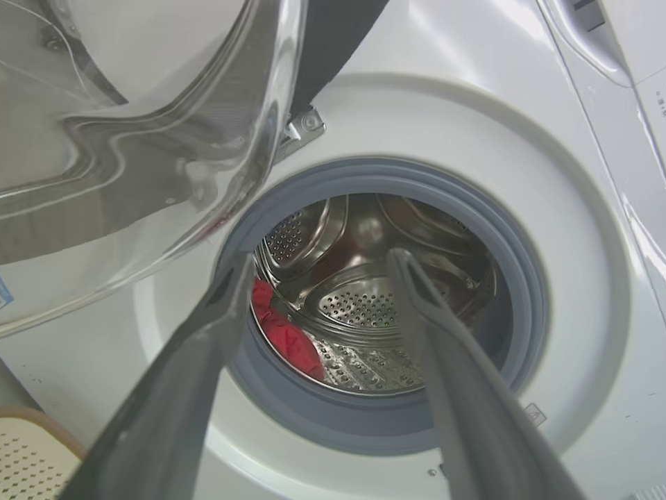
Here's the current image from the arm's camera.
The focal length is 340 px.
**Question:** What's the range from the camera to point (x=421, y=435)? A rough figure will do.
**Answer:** Roughly 39 cm from the viewpoint.

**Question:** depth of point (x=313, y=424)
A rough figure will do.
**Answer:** It's about 41 cm away.

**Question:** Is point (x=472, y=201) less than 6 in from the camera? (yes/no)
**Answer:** No

